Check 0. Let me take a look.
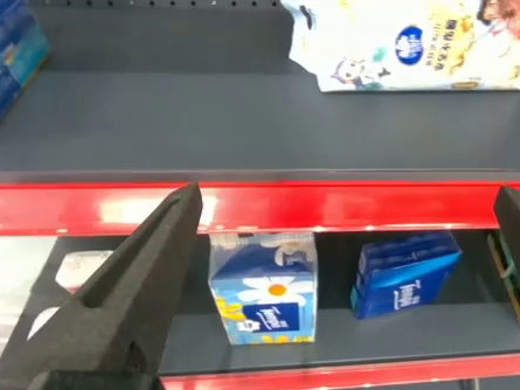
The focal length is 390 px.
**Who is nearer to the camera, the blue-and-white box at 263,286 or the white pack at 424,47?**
white pack

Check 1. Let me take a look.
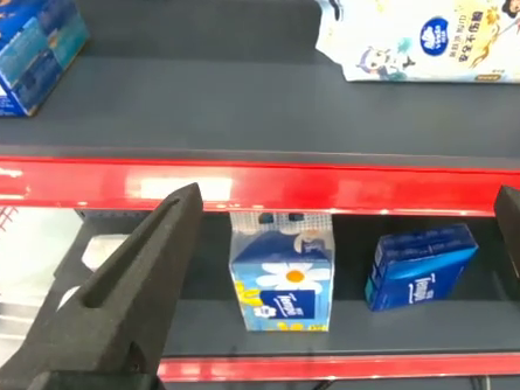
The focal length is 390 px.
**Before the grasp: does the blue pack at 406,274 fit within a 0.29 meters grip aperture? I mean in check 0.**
Yes.

